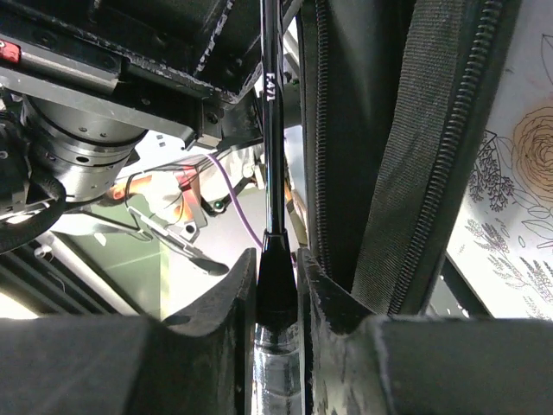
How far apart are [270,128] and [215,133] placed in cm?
4.1

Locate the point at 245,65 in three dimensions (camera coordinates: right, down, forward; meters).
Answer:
(-0.015, -0.062, 0.144)

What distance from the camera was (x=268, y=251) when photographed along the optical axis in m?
0.125

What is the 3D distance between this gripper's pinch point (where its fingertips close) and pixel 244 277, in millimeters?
47

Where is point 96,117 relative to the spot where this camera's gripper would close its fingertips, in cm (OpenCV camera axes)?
(-8.1, -6.2, 0.3)

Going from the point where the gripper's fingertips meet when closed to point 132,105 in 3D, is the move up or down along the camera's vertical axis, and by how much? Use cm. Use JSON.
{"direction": "up", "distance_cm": 6.0}

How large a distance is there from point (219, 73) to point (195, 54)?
1.3 centimetres

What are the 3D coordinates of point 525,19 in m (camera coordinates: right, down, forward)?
(0.092, -0.072, 0.126)

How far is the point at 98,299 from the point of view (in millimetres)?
3555

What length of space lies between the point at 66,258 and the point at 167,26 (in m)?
3.508

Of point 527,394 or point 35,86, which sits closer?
point 527,394

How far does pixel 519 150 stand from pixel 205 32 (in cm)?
13.9

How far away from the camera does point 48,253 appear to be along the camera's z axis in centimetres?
287.5

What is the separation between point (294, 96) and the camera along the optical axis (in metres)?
0.470

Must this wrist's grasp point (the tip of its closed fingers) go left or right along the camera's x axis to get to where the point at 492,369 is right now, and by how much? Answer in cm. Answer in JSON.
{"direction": "right", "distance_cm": 2.1}

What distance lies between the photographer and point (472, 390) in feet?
0.095

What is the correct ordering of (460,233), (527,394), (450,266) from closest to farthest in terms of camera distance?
(527,394) → (460,233) → (450,266)

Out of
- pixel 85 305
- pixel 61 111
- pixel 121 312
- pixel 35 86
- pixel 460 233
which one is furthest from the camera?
pixel 121 312

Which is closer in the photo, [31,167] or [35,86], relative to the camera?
[35,86]

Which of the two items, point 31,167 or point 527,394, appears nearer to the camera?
point 527,394

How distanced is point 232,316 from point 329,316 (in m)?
0.022

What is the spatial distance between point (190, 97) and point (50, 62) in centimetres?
5.1

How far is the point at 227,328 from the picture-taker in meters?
0.064

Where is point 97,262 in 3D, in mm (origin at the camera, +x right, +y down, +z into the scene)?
(-1869, 524, 3435)

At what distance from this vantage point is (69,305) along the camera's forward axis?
120.30 inches

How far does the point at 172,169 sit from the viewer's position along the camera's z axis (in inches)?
35.15

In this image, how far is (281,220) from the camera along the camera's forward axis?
123mm
